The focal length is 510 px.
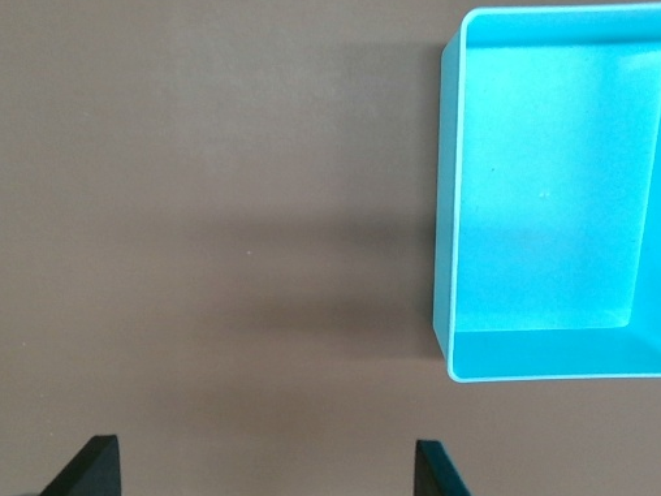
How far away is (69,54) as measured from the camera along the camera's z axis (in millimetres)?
492

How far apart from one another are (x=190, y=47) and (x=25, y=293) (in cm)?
32.1

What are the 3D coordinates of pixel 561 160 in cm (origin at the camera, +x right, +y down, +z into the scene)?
(23.7, -8.9, 53.1)

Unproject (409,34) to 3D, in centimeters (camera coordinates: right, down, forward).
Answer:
(7.6, -20.8, 50.3)

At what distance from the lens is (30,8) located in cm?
48.2

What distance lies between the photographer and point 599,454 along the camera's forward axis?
0.603 m

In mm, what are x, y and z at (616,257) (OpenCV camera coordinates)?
(306, 10, 554)

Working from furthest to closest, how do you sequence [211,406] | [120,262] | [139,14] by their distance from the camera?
[211,406] → [120,262] → [139,14]

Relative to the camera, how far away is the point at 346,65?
50.6cm

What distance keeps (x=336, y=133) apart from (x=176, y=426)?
381 mm

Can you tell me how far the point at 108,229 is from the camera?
52.8 centimetres

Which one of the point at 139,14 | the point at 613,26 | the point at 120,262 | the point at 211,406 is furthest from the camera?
the point at 211,406

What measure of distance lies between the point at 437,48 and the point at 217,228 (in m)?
0.286

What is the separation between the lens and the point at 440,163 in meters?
0.516

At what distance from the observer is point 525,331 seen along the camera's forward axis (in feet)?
1.852

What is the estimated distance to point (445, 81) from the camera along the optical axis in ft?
1.593

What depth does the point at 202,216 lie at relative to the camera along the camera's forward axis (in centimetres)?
52.9

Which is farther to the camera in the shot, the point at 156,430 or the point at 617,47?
the point at 156,430

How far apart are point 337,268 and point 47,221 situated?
31.5cm

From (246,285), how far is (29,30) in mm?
333

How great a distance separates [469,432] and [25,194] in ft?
1.846

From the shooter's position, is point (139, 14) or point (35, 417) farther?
point (35, 417)

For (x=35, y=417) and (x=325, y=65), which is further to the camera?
(x=35, y=417)
